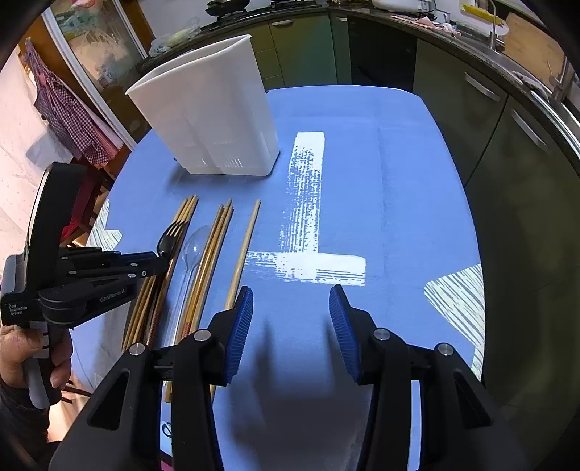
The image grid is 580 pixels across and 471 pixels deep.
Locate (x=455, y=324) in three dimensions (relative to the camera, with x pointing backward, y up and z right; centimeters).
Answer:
(-14.7, -7.7, 15.0)

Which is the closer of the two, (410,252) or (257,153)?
(410,252)

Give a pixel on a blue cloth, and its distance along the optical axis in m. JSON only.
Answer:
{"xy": [398, 180], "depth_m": 0.222}

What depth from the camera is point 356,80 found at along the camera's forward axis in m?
1.080

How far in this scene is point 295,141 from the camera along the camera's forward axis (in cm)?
28.1

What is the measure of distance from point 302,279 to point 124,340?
230mm

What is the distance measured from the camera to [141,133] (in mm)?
1005

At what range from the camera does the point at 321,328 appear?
17.5cm

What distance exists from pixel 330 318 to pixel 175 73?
0.251 meters

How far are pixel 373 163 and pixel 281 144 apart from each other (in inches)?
4.88

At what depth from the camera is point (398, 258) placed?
0.612ft

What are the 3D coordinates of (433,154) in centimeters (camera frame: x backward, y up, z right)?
(-23.0, 11.0, 18.8)

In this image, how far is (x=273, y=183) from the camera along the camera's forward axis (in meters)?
0.254

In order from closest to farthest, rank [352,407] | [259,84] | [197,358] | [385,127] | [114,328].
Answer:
[197,358] < [352,407] < [259,84] < [114,328] < [385,127]

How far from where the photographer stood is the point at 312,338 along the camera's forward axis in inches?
6.79

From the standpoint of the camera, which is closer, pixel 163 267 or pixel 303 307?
pixel 303 307

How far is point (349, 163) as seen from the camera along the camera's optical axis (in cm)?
24.6

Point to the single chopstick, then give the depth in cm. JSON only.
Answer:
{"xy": [243, 253], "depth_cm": 21.8}

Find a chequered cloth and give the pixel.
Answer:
(69,116)

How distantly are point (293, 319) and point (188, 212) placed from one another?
0.180m
